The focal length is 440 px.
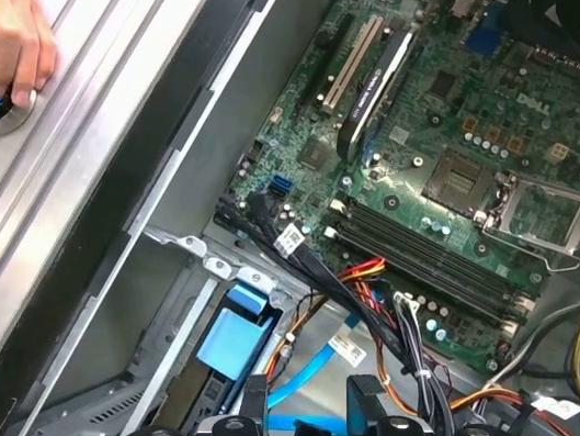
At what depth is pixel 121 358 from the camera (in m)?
0.309

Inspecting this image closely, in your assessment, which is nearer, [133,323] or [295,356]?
[133,323]

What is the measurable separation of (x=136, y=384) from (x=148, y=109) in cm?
22.0

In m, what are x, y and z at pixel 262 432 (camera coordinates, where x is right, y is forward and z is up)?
(-0.007, 0.111, -0.055)

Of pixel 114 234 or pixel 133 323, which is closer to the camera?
pixel 114 234

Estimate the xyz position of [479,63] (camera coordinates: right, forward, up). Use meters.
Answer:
(0.152, 0.351, 0.124)

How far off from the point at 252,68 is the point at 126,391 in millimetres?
238

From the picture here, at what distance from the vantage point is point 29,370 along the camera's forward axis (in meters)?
0.184

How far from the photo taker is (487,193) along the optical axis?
334 mm

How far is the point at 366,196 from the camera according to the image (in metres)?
0.341

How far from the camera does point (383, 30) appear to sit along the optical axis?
35.3 cm

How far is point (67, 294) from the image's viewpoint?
18.8 cm

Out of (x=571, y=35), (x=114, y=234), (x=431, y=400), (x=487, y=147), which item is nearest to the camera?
(x=114, y=234)

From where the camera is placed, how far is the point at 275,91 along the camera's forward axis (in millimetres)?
352

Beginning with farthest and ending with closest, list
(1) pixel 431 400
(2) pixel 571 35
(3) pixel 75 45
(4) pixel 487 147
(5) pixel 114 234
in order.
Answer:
(3) pixel 75 45, (4) pixel 487 147, (2) pixel 571 35, (1) pixel 431 400, (5) pixel 114 234

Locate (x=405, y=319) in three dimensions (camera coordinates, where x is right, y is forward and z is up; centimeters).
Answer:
(7.4, 27.9, -6.5)

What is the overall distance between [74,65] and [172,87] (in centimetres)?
26.5

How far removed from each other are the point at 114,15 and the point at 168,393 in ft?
1.174

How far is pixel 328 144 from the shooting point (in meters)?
0.350

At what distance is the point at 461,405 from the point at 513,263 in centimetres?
11.1

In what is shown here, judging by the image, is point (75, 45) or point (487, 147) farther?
point (75, 45)

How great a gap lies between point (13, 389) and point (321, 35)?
0.324 m

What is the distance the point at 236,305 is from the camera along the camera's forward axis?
0.200 meters
